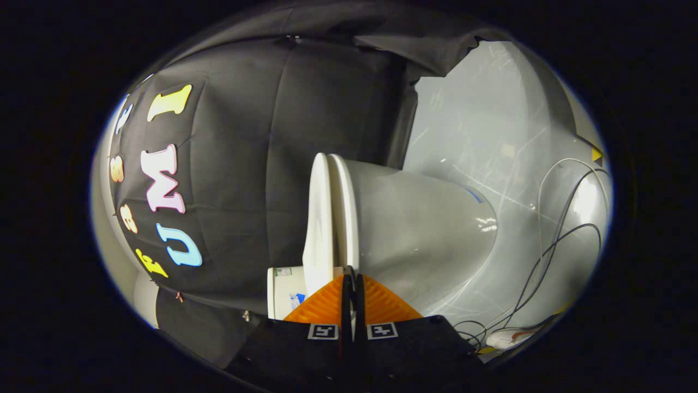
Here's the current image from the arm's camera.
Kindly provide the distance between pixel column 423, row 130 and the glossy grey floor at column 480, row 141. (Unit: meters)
0.272
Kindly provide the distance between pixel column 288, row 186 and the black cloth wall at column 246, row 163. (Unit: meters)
0.207
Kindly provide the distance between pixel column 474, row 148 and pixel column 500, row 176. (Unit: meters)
0.129
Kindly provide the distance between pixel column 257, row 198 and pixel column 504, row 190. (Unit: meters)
0.831
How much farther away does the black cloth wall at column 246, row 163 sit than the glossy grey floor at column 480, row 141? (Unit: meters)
0.222
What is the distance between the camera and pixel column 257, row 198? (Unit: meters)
0.665
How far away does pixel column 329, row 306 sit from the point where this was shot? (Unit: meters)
0.092
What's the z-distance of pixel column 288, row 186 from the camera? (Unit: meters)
0.685
